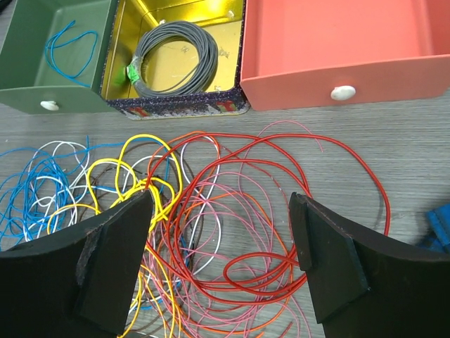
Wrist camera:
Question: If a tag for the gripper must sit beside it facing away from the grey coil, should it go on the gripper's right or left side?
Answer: Right

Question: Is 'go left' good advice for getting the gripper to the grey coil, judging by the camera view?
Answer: Yes

